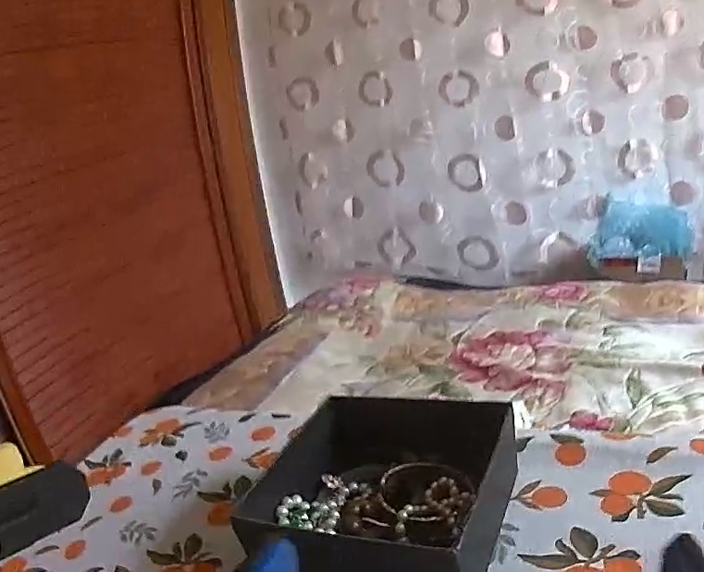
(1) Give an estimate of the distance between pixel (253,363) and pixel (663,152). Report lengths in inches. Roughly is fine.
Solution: 61 in
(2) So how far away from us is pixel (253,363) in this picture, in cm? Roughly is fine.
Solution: 122 cm
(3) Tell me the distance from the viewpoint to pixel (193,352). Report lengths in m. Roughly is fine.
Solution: 1.32 m
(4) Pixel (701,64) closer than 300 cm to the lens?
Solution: yes
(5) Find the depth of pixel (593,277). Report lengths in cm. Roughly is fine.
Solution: 193 cm
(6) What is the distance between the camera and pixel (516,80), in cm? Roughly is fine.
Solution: 190 cm
